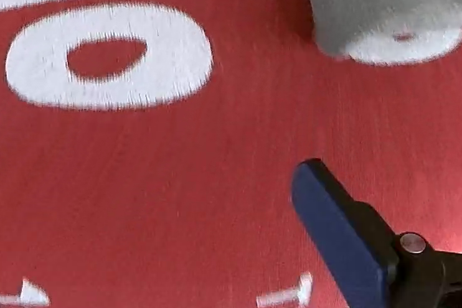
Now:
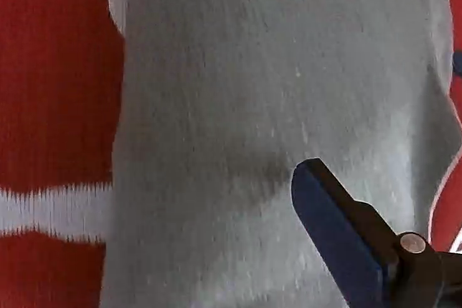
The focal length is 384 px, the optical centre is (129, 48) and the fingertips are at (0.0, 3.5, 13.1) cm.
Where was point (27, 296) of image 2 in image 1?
[258, 23]
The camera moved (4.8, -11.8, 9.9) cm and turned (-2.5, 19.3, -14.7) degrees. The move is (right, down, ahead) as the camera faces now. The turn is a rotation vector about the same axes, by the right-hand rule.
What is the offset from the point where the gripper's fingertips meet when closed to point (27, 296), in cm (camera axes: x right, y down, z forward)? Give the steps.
Match in image 1: (258, 23)
Lens distortion: too large to triangulate
Depth by eye: about 13.3 cm
Right of the camera: about -4.3 cm
Down from the camera: about 10.5 cm
Offset = (right, down, depth) - fingertips = (-4.3, 10.5, 13.3) - (0.0, 3.5, 13.1) = (-4.3, 7.0, 0.2) cm
Between the fingers? no
